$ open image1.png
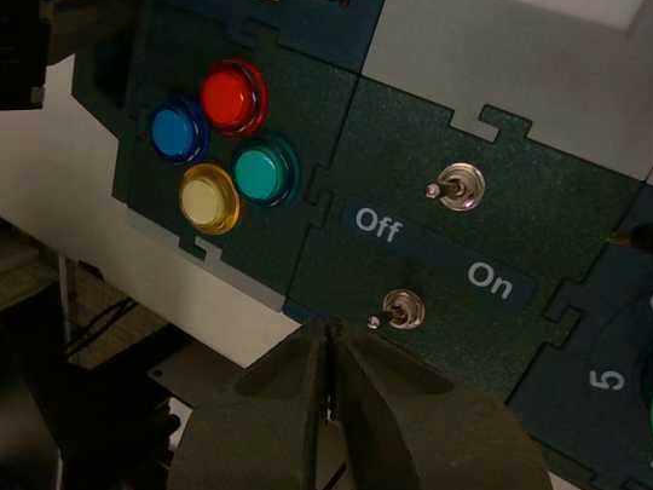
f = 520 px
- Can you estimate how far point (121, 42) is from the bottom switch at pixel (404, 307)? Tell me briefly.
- Somewhere around 183 millimeters.
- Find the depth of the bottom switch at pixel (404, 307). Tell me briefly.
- It's 207 millimeters away.
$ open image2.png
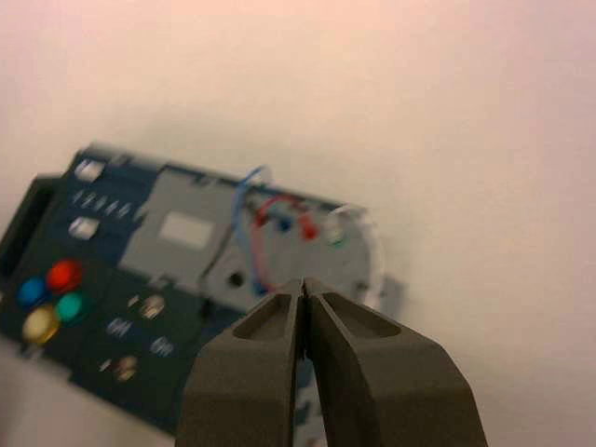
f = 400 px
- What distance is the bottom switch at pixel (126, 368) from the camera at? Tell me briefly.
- 330 millimeters or so.
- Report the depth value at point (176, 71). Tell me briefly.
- The camera is 525 millimeters from point (176, 71).
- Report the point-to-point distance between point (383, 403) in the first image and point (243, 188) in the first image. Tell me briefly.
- 151 millimeters or so.
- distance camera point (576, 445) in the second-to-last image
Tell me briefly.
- Looks like 196 millimeters.
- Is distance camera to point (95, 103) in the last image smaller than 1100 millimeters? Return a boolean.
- true
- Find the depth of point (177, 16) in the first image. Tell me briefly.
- 222 millimeters.
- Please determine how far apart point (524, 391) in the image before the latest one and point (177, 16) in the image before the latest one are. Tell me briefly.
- Approximately 212 millimeters.
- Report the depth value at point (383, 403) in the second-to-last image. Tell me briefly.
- 86 millimeters from the camera.
